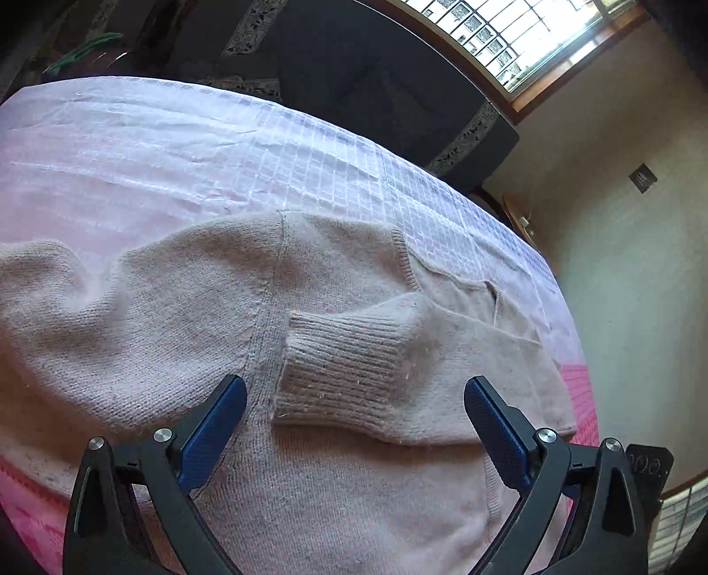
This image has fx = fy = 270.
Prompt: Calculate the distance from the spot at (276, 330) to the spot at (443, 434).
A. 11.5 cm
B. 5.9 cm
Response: A. 11.5 cm

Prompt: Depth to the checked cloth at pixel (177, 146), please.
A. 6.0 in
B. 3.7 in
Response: A. 6.0 in

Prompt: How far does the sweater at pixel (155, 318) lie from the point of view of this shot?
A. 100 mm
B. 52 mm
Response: A. 100 mm

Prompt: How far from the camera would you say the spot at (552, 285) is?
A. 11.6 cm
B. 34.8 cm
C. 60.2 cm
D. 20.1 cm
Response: C. 60.2 cm

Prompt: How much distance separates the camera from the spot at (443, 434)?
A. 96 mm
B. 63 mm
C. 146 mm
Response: C. 146 mm

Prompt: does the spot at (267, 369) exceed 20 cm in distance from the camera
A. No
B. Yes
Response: A. No

